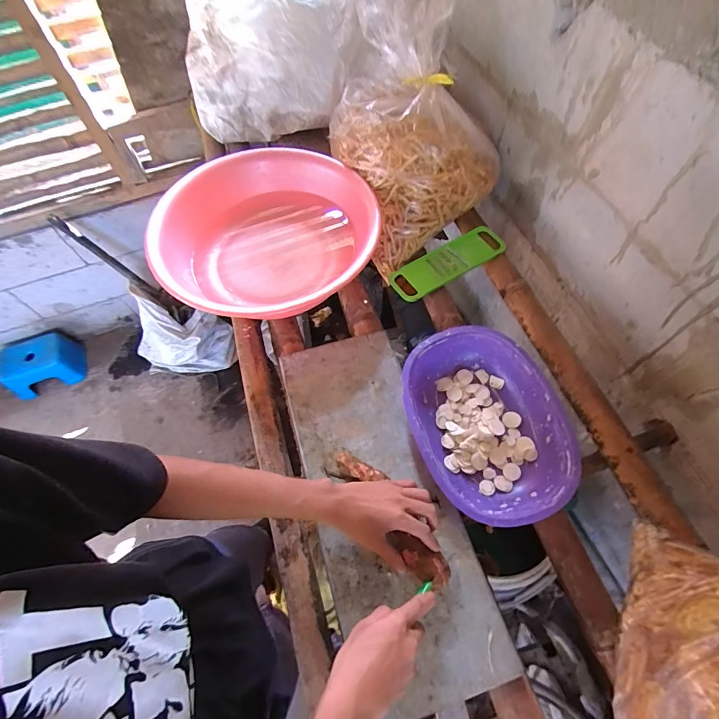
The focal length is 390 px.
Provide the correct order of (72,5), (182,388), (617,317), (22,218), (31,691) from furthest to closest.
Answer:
(182,388) > (22,218) > (72,5) > (617,317) > (31,691)

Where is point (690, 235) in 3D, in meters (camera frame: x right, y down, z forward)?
(0.456, -0.171, 0.540)

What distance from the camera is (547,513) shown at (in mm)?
518

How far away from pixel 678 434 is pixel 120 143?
162.1 cm

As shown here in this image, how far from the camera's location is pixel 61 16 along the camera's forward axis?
105.2 centimetres

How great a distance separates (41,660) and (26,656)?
11 mm

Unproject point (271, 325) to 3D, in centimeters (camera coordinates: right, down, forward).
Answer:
(-16.3, -6.3, 72.4)

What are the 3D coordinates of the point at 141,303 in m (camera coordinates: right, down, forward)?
(-0.822, -0.210, 1.475)

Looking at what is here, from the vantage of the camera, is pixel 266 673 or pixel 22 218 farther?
pixel 22 218

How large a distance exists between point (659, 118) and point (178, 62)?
3.966ft

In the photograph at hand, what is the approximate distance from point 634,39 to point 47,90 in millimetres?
1400

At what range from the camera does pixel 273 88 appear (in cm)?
87.1

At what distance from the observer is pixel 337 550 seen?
1.800ft

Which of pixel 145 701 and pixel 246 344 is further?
pixel 246 344

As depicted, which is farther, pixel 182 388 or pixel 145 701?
pixel 182 388

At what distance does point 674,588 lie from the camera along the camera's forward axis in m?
0.48

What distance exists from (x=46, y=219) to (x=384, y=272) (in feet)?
3.96

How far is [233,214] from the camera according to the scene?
2.758ft

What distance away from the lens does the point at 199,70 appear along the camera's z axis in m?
0.88

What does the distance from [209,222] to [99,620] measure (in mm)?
739

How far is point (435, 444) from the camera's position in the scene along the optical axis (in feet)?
2.07

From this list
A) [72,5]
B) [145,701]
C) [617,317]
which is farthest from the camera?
[72,5]

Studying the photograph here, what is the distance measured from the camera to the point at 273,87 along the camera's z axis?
0.87 metres
